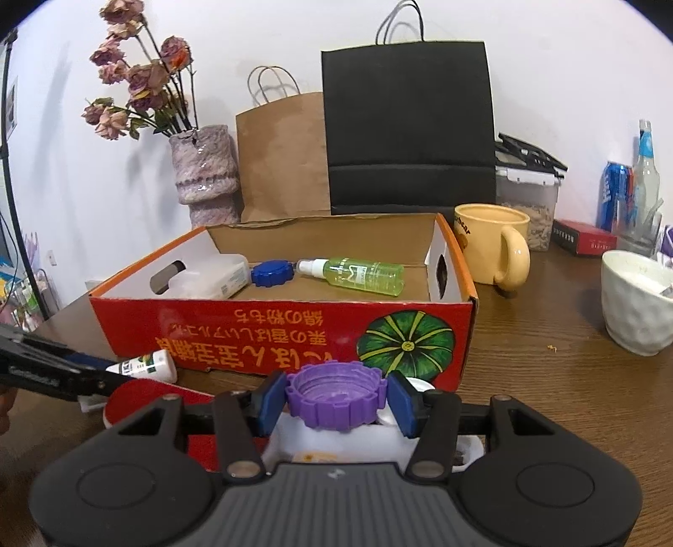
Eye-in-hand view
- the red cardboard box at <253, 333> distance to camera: 0.202 m.
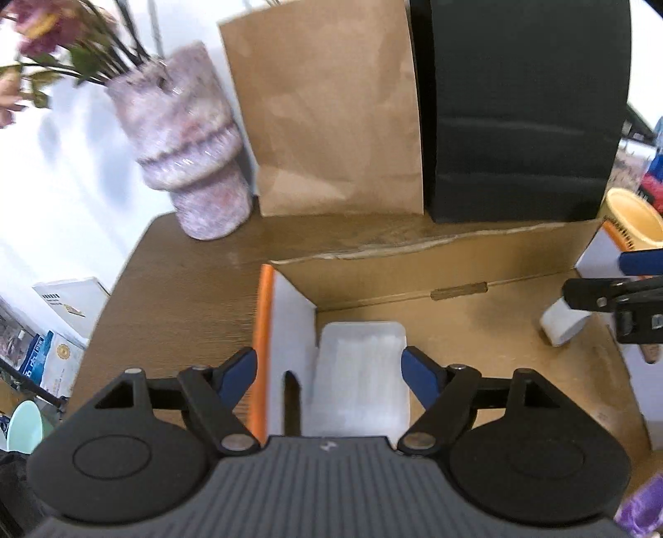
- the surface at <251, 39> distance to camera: 0.255 m.
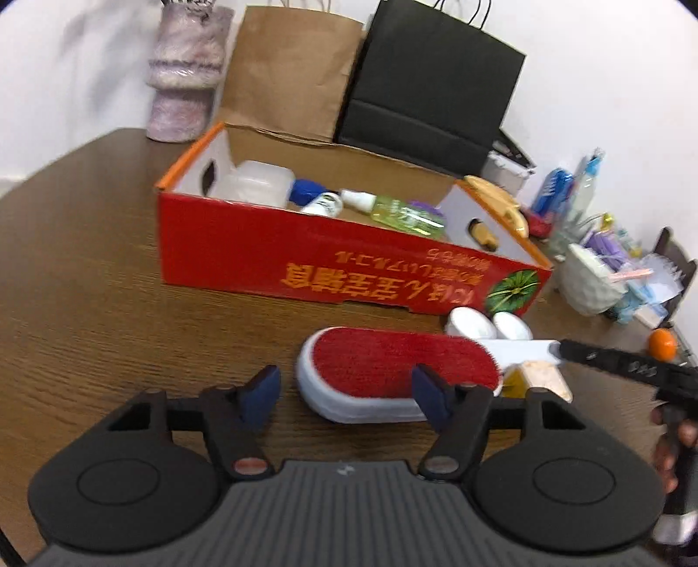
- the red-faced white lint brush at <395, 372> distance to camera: 0.162 m.
